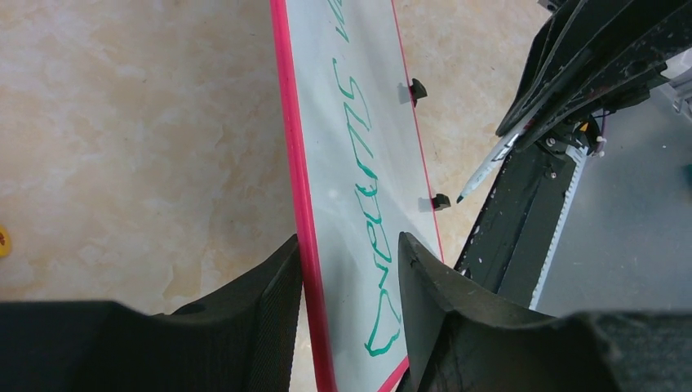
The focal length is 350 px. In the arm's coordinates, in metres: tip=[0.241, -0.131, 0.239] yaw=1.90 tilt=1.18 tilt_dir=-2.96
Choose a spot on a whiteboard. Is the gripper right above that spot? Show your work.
Whiteboard: pixel (359, 177)
Where the gripper would land: (345, 244)
Error right in the image ≈ 0.016 m
Error up in the image ≈ 0.042 m
Image right, in the arm's axes = (cos(yaw), sin(yaw)) = (cos(1.90), sin(1.90)) = (-0.323, 0.946)
Image up, in the arm's axes = (-sin(yaw), cos(yaw)) = (-0.946, -0.323)
Move = error right · image right + error up · image up = 0.016 · (-0.323, 0.946) + 0.042 · (-0.946, -0.323) = (-0.045, 0.002) m
Goal = tip + move = (0.241, -0.131) + (-0.045, 0.002) = (0.196, -0.129) m
Length of the move = √((-0.045)² + 0.002²) = 0.045 m
Lined up (within 0.02 m)? 0.045 ≥ 0.02, so no
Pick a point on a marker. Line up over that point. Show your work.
Marker: pixel (500, 150)
Where the gripper would land: (345, 244)
Error right in the image ≈ 0.122 m
Error up in the image ≈ 0.075 m
Image right, in the arm's axes = (cos(yaw), sin(yaw)) = (cos(1.90), sin(1.90)) = (-0.323, 0.946)
Image up, in the arm's axes = (-sin(yaw), cos(yaw)) = (-0.946, -0.323)
Move = error right · image right + error up · image up = 0.122 · (-0.323, 0.946) + 0.075 · (-0.946, -0.323) = (-0.110, 0.091) m
Goal = tip + move = (0.241, -0.131) + (-0.110, 0.091) = (0.131, -0.040) m
Length of the move = √((-0.110)² + 0.091²) = 0.143 m
Already lined up (within 0.02 m)? 0.143 ≥ 0.02, so no
